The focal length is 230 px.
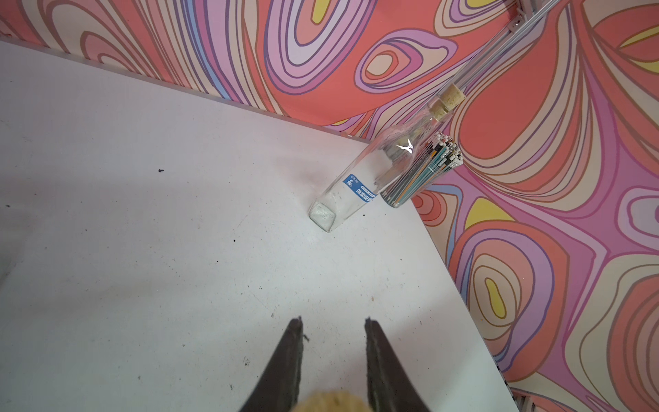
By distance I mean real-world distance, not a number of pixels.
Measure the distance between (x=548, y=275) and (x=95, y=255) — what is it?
30.86 inches

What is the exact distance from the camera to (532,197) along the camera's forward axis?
0.542 metres

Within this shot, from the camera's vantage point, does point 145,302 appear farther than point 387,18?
No

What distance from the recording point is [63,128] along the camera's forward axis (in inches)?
10.10

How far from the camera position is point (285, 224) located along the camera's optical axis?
0.371 meters

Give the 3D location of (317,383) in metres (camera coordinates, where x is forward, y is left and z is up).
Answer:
(0.063, 0.004, -0.047)

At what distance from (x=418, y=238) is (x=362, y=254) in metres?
0.227

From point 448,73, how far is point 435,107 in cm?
48.8

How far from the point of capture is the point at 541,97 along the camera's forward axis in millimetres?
535

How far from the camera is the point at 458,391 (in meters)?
0.414

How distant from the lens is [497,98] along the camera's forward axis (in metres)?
0.599

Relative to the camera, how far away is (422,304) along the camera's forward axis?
18.63 inches

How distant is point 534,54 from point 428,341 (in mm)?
658

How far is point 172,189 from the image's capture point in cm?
29.4

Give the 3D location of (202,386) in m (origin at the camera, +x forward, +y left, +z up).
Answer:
(0.218, 0.122, -0.164)

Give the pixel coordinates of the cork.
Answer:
[331, 402]

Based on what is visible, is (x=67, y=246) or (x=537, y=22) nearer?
(x=67, y=246)
